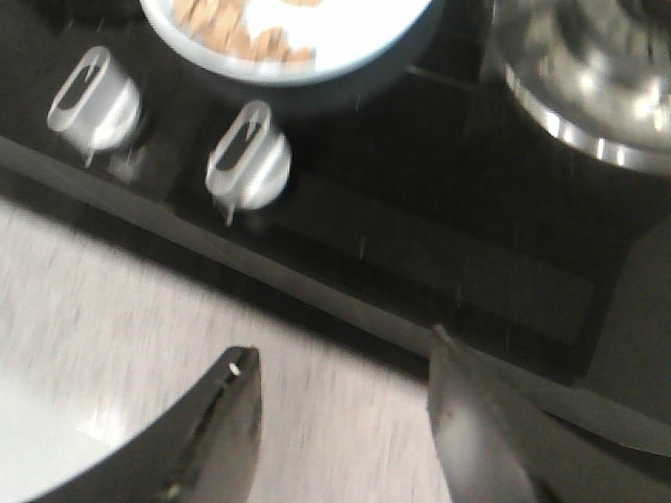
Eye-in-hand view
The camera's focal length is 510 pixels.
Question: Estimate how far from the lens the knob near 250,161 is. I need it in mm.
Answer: Roughly 253 mm.

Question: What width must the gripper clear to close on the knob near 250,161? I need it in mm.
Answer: Roughly 47 mm.

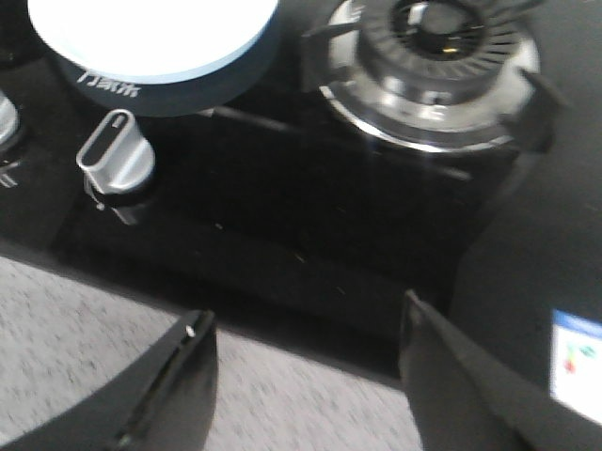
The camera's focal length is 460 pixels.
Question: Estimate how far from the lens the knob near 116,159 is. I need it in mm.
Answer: Roughly 271 mm.

